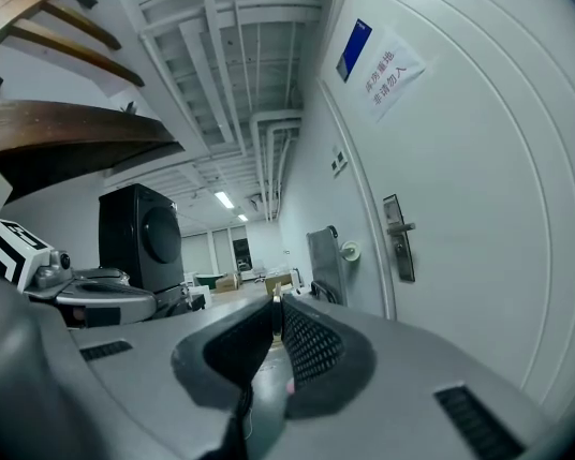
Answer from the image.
1. Camera-to-pixel (373, 256) range? No need to be exact.
81 cm.
2. Pixel (306, 284): less than 500 cm from camera?
Yes.
3. how about the lock located at (398, 239), is it farther than 20 cm from the camera
Yes.
4. How far into the scene is pixel (198, 183), counting from the camera? No need to be exact.
263 cm.
